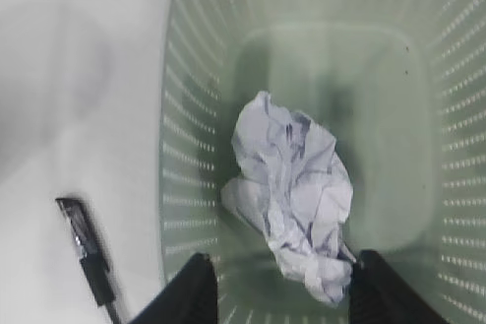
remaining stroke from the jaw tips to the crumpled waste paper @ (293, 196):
107 mm.
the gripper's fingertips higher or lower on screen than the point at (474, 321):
Higher.
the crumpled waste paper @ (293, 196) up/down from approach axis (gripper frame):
Down by 38 mm.
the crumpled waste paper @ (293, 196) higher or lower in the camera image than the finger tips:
Higher.
